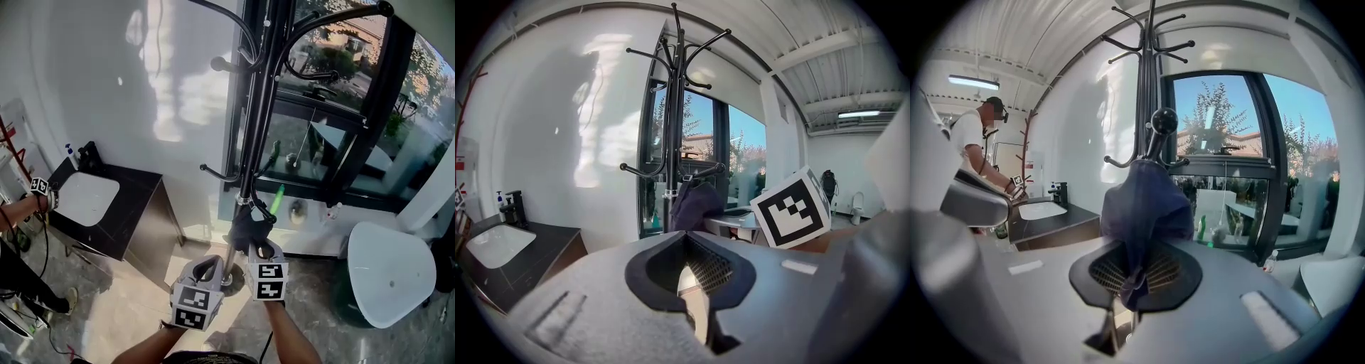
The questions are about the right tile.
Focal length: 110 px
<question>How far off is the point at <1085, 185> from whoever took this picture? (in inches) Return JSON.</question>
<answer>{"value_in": 26.8}</answer>
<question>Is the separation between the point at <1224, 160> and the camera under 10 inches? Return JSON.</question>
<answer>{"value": false}</answer>
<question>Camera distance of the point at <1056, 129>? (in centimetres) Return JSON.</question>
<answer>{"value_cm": 96.1}</answer>
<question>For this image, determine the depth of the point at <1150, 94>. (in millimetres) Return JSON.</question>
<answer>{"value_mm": 186}</answer>
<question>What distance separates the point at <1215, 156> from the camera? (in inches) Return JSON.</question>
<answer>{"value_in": 21.7}</answer>
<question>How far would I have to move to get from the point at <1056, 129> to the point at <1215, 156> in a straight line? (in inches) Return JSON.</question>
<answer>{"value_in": 58.9}</answer>
